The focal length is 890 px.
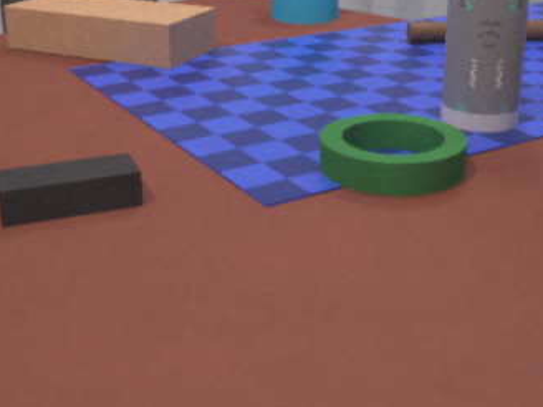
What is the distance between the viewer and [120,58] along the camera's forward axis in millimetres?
927

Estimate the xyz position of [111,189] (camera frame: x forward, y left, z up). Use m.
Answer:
(0.586, 0.104, 0.010)

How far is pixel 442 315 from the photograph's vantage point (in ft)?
1.535

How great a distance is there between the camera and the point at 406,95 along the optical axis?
2.688 ft

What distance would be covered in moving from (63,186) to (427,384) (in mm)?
277

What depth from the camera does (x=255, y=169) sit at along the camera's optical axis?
652 mm

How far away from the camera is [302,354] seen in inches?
17.19

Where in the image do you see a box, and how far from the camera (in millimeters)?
[111, 28], 917 millimeters

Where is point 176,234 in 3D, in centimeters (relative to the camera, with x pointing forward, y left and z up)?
(56.0, 5.9, -1.9)

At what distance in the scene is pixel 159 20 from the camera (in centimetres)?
90.0

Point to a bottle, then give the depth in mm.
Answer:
(487, 10), 683 mm

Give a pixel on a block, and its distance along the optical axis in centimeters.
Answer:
(67, 189), 57.5 centimeters

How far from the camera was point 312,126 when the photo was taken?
2.424 feet

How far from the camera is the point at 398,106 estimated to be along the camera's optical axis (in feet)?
2.583
